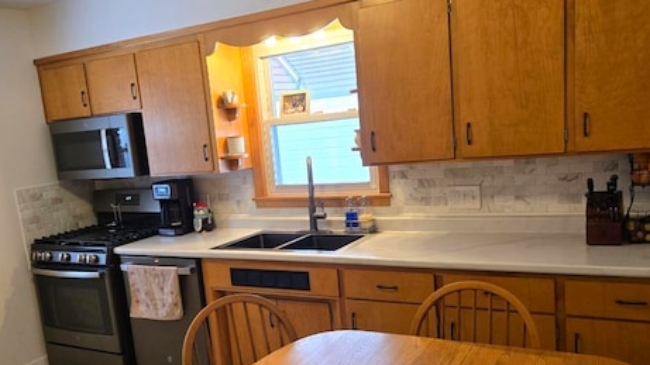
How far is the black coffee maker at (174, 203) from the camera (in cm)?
367.2
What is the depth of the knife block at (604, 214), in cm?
241.8
